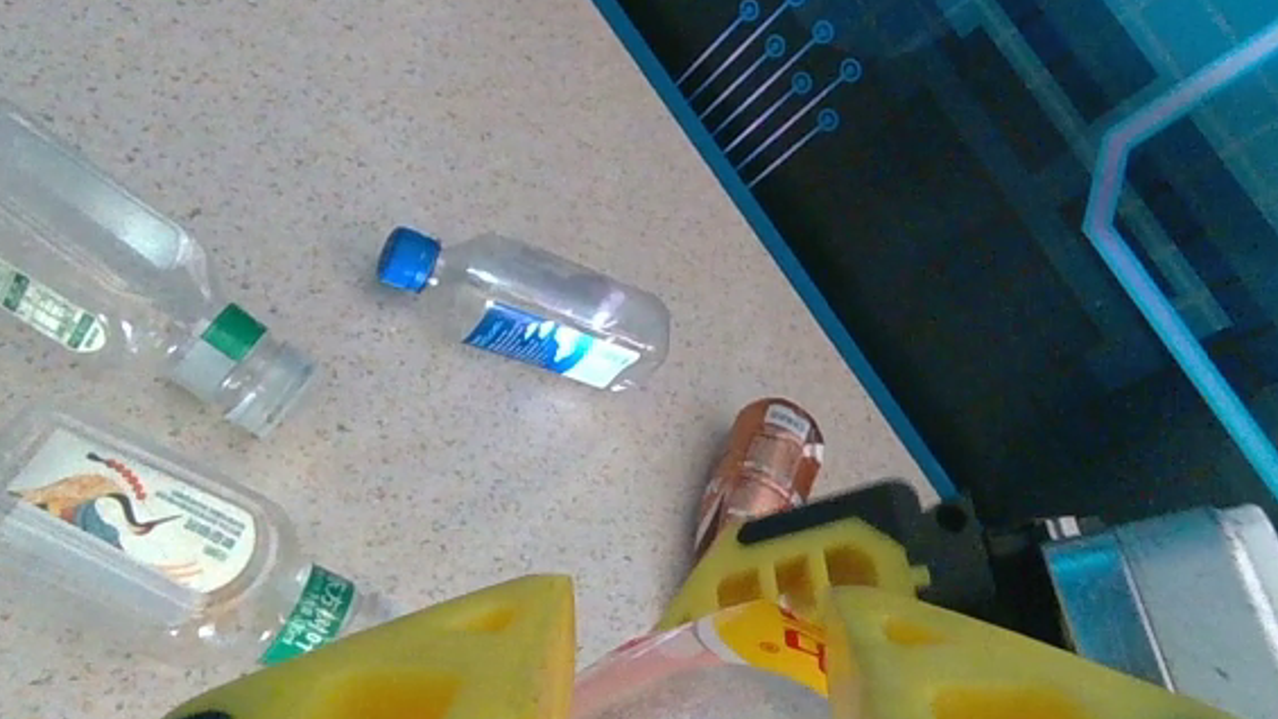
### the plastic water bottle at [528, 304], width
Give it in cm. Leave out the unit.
6.0

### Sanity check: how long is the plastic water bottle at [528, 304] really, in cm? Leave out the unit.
16.2

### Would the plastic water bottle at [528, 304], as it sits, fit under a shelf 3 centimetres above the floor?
No.

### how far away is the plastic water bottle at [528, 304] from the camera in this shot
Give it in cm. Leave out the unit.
46.6

